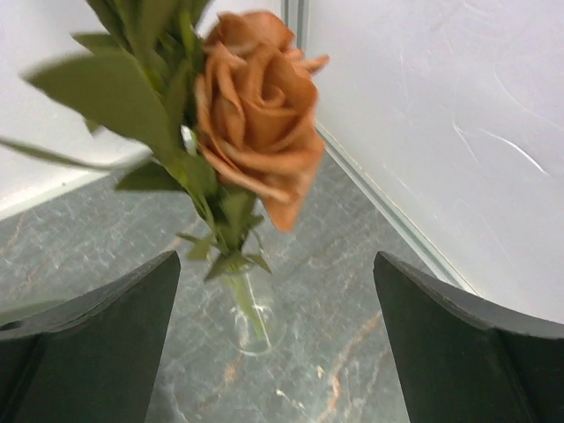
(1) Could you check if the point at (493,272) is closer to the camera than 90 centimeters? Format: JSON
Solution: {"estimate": true}
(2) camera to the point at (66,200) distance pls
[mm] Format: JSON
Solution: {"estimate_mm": 486}
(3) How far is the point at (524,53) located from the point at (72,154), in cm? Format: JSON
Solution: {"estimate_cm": 54.0}
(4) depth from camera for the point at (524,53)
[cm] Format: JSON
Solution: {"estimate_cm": 27.3}
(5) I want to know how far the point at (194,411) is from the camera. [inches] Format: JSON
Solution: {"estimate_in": 13.8}
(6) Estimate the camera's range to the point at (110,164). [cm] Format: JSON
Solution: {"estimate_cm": 52.3}
